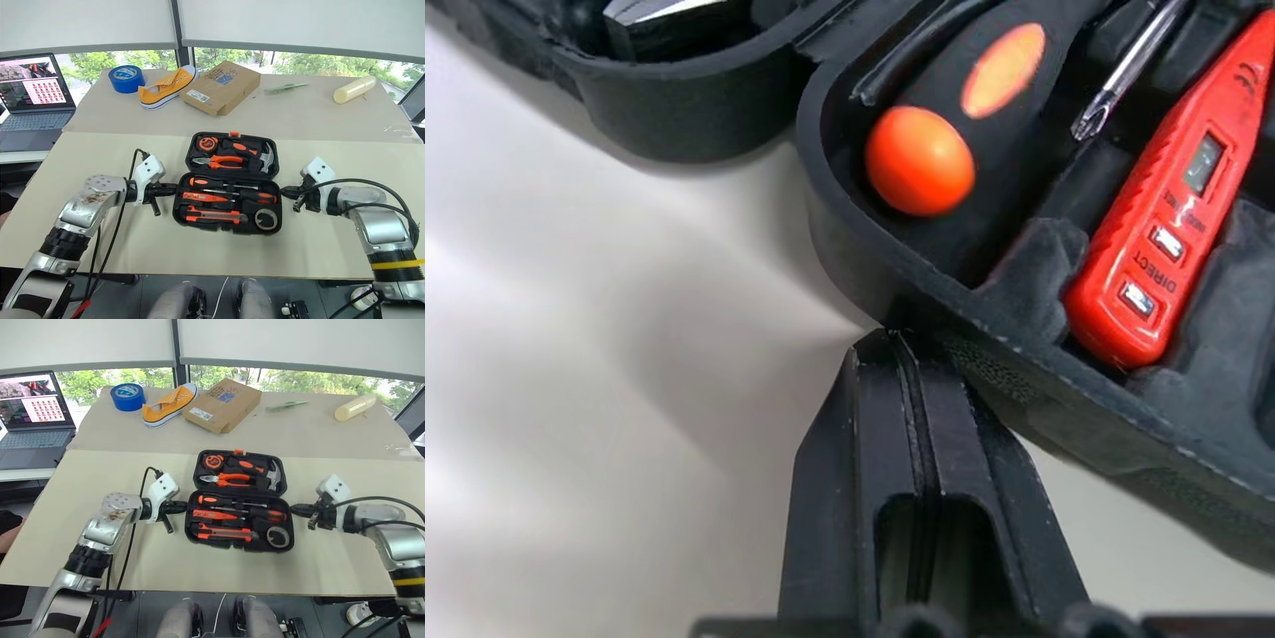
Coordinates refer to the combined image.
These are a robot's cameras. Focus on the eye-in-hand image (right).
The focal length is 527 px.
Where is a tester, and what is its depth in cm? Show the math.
Pixel: (1155, 254)
Opposite edges: (1137, 162), (1229, 207)
Apparent size = sqrt((1229 - 1137)**2 + (207 - 162)**2) = 102 px
Physical size ~ 2.0 cm
Distance = focal length * physical size / apparent size = 527 * 2.0 / 102 = 10.3 cm
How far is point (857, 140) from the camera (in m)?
0.103
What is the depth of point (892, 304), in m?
0.086
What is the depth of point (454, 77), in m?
0.111
